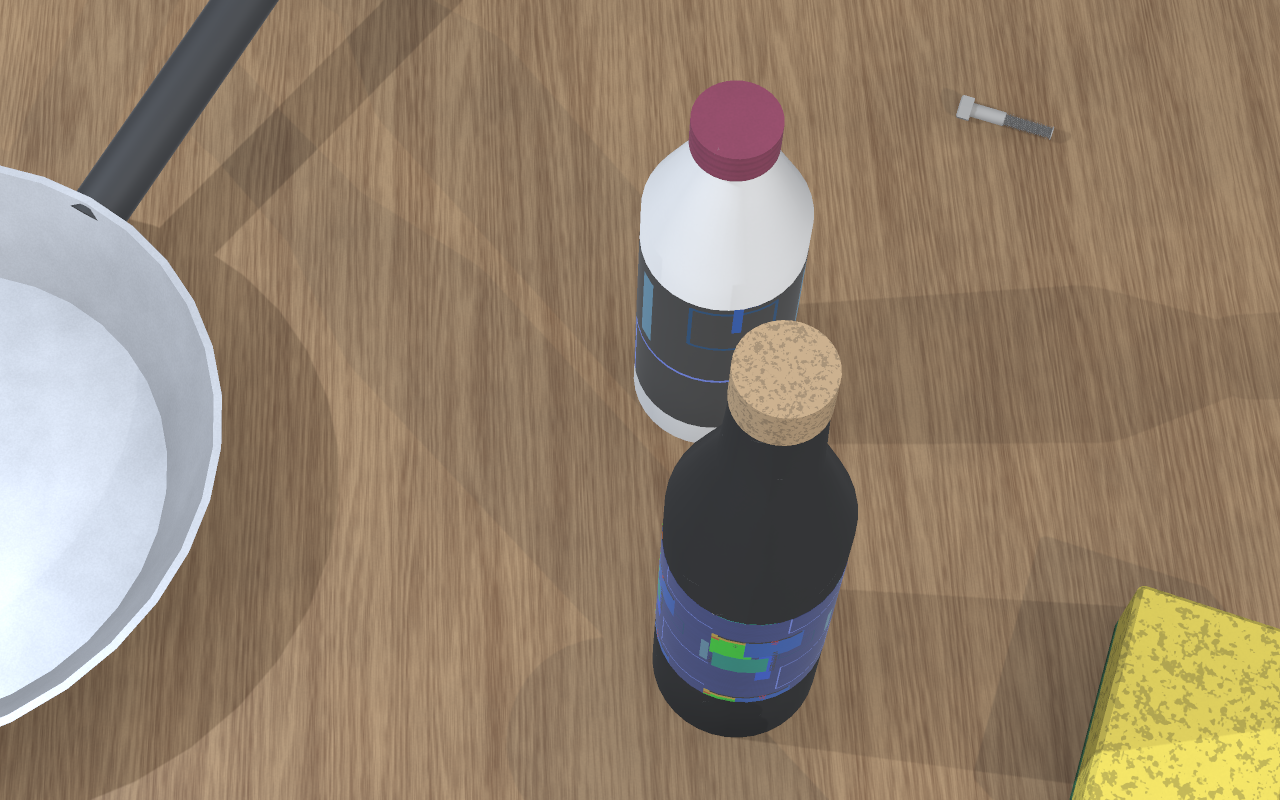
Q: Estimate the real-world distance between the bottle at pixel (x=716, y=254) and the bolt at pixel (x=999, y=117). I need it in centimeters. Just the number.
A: 22.9
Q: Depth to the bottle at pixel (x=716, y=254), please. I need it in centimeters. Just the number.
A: 70.1
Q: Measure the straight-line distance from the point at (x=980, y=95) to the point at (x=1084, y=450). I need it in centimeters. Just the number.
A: 16.7
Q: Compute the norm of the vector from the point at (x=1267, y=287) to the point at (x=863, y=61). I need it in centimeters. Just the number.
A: 19.2
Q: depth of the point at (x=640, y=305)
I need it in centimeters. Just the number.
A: 76.5
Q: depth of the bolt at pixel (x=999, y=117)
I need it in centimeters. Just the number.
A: 88.2
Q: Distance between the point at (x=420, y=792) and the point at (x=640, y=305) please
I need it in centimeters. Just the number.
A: 19.1
